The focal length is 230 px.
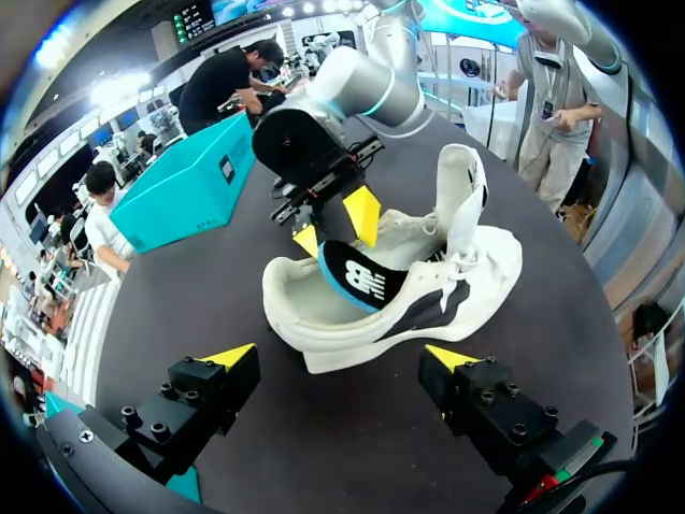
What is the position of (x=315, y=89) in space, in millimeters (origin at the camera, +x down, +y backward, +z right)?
(-222, -241, -35)

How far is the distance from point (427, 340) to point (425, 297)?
3.54 inches

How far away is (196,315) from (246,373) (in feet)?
0.846

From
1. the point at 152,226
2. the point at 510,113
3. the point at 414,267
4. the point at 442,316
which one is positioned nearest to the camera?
the point at 414,267

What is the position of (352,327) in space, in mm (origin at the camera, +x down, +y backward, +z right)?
(51, -159, 7)

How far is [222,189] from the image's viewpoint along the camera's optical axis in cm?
38.7

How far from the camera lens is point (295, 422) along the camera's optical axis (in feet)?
0.591

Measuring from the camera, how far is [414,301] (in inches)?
6.06

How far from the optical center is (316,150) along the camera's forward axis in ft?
0.660

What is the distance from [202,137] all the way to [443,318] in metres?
0.768

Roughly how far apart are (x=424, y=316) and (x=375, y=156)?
1.365 ft

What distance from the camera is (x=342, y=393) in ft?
0.645

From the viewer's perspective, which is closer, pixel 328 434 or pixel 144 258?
pixel 328 434

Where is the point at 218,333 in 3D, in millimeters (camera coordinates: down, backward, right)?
(100, -254, -162)

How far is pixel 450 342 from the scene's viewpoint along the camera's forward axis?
0.694 ft

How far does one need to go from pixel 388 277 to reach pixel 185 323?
0.968ft

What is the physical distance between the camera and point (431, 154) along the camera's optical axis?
467 millimetres

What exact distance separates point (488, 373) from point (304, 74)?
230.52 inches

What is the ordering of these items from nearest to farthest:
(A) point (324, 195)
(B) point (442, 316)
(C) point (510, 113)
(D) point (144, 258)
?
(B) point (442, 316) < (A) point (324, 195) < (D) point (144, 258) < (C) point (510, 113)

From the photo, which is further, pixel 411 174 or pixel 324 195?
pixel 411 174

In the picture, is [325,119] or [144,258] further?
[144,258]

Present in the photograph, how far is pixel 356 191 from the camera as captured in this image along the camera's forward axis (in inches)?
6.51

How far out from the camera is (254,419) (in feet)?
0.598
